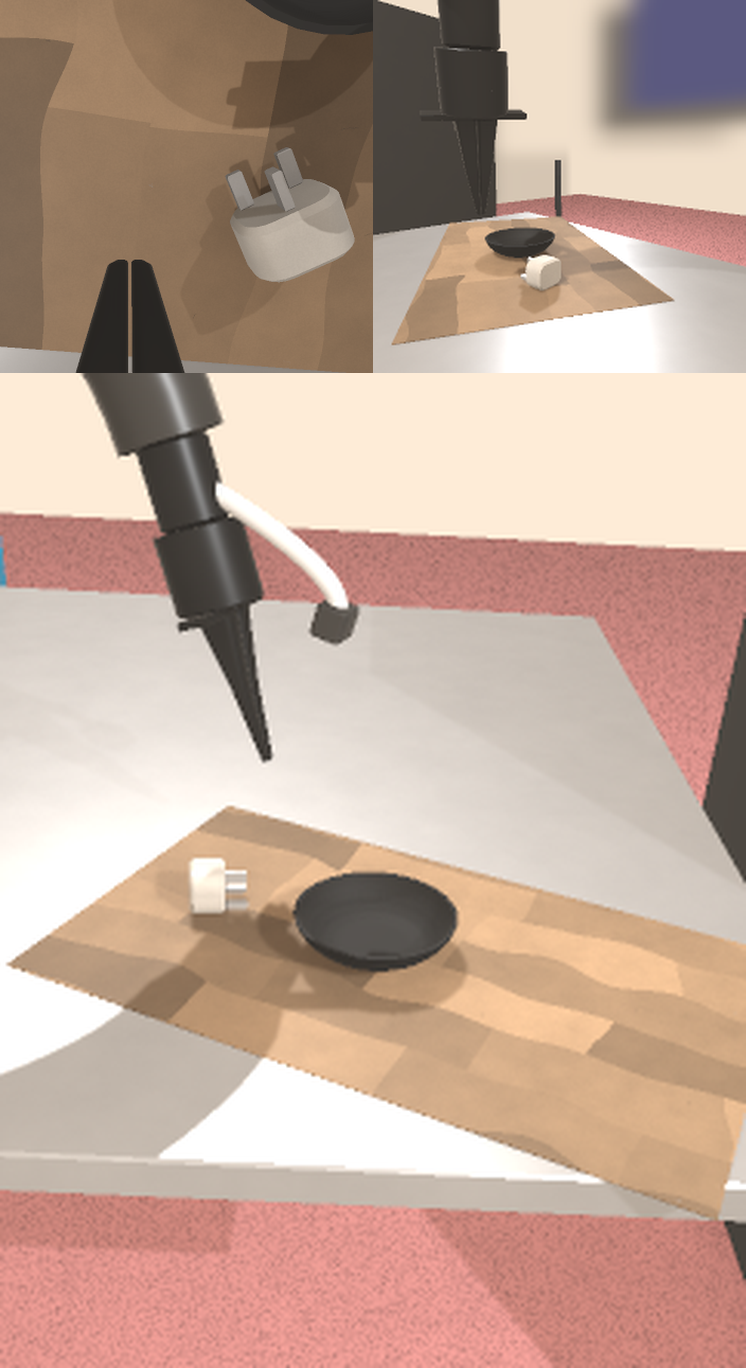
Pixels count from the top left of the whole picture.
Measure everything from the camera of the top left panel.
Along the depth axis, pixel <93, 208> lies beyond pixel <342, 29> by 3 cm.
Along the camera's viewing axis, the plug at <287, 224> is 17 cm out.
Going straight from pixel <97, 164> to the plug at <287, 224> covers 8 cm.
The camera is separated from pixel <286, 32> by 19 cm.
In this image, the depth of pixel <307, 26> is roughly 16 cm.
Seen from the camera, pixel <353, 170> lies at a depth of 21 cm.
